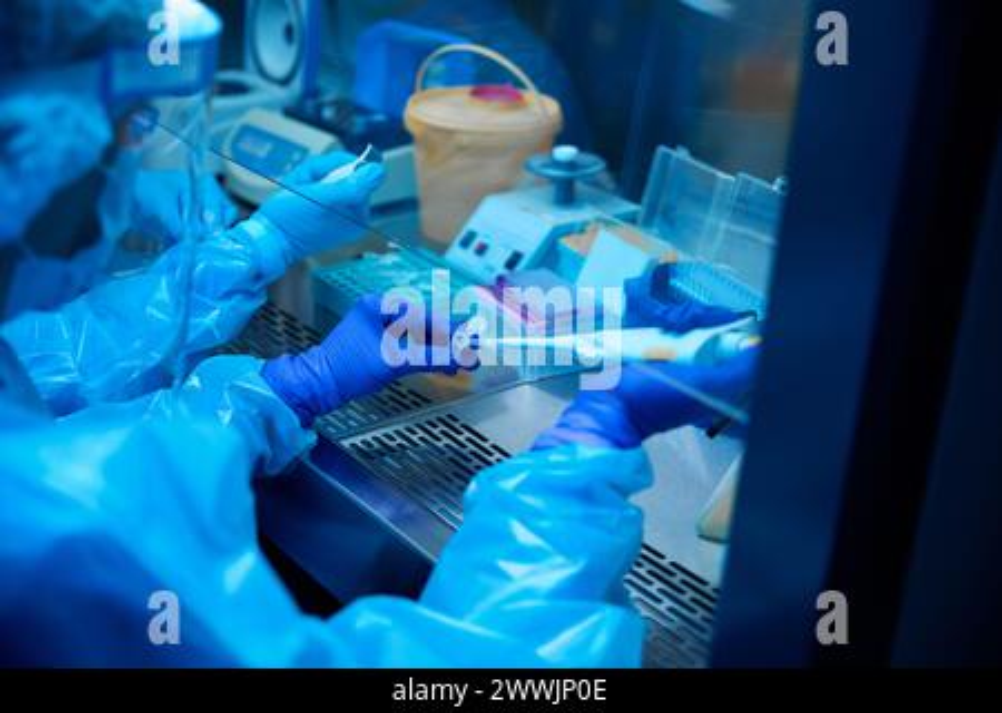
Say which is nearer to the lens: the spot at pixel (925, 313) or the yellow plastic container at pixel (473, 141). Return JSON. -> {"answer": "spot at pixel (925, 313)"}
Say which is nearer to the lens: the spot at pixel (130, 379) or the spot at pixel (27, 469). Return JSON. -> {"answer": "spot at pixel (27, 469)"}
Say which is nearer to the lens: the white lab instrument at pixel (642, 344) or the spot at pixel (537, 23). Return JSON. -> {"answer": "white lab instrument at pixel (642, 344)"}
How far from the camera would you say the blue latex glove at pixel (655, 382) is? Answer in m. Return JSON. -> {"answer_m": 1.42}
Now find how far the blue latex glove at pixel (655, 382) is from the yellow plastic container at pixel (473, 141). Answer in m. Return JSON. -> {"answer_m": 0.66}
